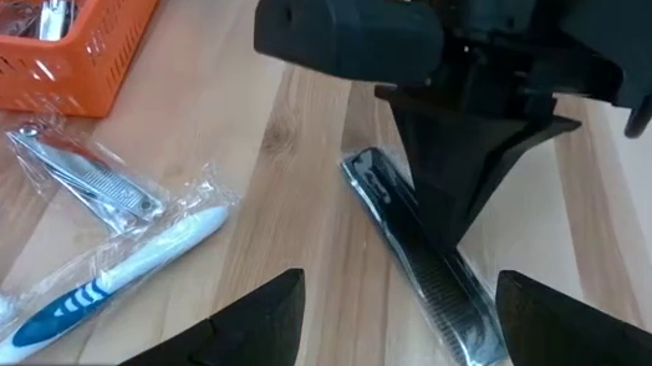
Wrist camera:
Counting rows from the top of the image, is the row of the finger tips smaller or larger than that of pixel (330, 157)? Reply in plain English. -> The row number is larger for the finger tips.
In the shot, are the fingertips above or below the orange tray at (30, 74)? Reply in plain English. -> The fingertips appear below the orange tray at (30, 74) in the shot.
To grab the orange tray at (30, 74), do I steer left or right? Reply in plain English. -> I'm going with left.
